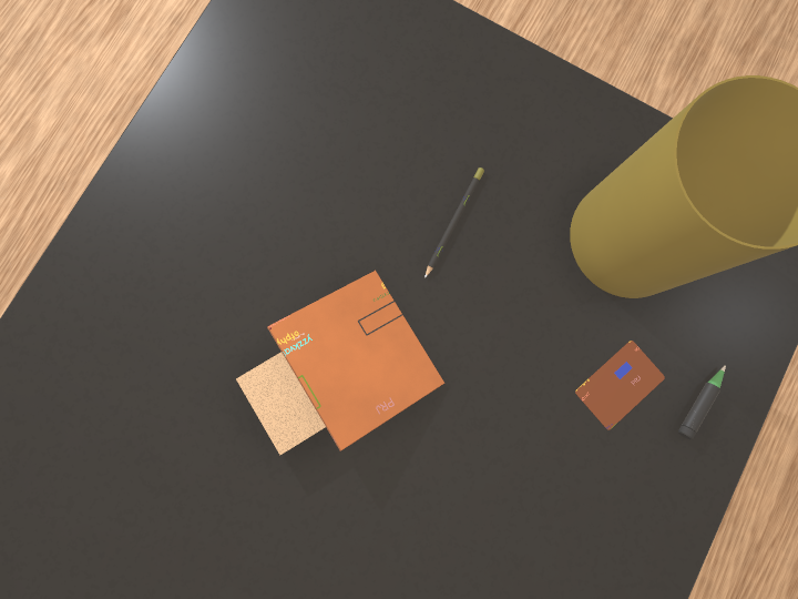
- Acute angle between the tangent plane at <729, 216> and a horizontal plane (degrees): 90
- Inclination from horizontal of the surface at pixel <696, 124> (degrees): 90
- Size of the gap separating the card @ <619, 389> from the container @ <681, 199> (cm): 4.6
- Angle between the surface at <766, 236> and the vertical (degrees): 0
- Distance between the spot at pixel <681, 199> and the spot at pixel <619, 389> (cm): 27.0
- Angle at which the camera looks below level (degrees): 81
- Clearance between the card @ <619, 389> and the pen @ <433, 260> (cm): 19.8
